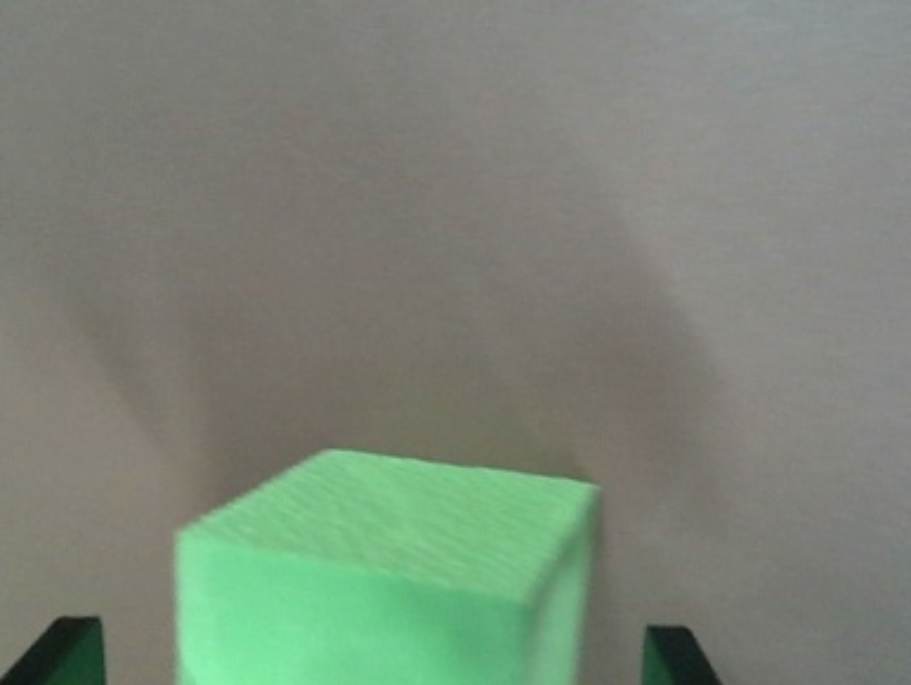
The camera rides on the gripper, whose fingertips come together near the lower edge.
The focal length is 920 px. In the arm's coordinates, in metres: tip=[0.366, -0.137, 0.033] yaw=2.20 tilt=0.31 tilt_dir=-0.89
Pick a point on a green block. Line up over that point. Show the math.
Green block: at (378, 683)
Spot straight below the gripper: (375, 672)
Gap right in the picture: about 0.007 m
Gap up in the picture: about 0.006 m
Picture right, in the arm's axes = (cos(yaw), sin(yaw)) = (cos(2.20), sin(2.20)) = (-0.589, 0.808)
Picture up, in the arm's axes = (-sin(yaw), cos(yaw)) = (-0.808, -0.589)
Move = gap right * picture right + gap up * picture up = 0.007 * (-0.589, 0.808) + 0.006 * (-0.808, -0.589) = (-0.009, 0.002) m
Target = tip + move = (0.366, -0.137) + (-0.009, 0.002) = (0.357, -0.135) m
Distance to move = sqrt((-0.009)^2 + 0.002^2) = 0.009 m
Lined up to begin with (within 0.02 m)? 0.009 < 0.02, so yes
